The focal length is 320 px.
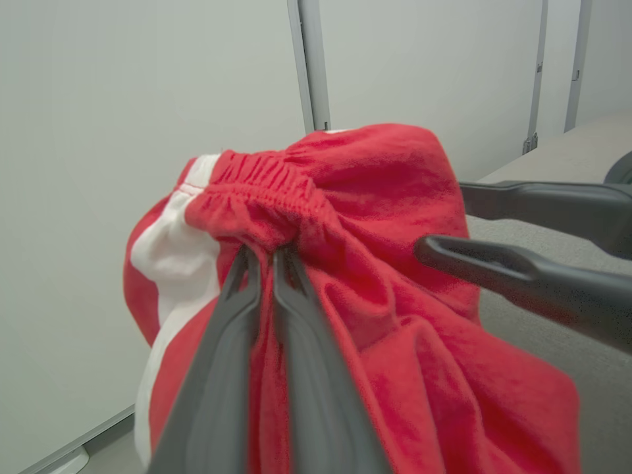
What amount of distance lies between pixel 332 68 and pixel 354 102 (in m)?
0.10

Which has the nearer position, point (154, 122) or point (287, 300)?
point (287, 300)

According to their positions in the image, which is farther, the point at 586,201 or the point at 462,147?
the point at 462,147

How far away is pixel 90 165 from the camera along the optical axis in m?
0.47

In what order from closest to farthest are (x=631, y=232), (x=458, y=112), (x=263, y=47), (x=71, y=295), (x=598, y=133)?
(x=631, y=232) < (x=71, y=295) < (x=263, y=47) < (x=598, y=133) < (x=458, y=112)

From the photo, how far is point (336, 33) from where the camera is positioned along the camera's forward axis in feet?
2.28

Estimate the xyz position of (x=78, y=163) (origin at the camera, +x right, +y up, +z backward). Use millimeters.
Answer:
(-372, 116, -455)

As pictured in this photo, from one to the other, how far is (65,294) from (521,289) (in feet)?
2.07

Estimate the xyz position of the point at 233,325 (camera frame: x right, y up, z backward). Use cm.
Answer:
(-1.8, -1.9, -6.8)

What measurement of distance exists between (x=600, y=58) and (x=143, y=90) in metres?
1.49

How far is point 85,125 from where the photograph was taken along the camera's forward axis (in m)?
0.45

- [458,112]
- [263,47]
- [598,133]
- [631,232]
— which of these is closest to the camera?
[631,232]

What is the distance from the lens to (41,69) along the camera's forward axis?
0.39m

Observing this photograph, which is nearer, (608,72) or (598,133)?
(598,133)

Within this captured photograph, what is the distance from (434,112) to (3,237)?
1.07 meters

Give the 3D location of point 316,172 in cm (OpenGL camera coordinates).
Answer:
(0.0, 2.0, -10.0)

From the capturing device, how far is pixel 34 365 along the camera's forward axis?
1.611 ft

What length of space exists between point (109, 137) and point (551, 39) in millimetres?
1549

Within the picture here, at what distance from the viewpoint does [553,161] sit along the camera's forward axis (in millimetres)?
709

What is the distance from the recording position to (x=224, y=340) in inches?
2.52

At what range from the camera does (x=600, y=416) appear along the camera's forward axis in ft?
1.18

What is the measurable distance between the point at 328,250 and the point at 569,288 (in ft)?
0.20

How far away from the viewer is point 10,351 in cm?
46.1
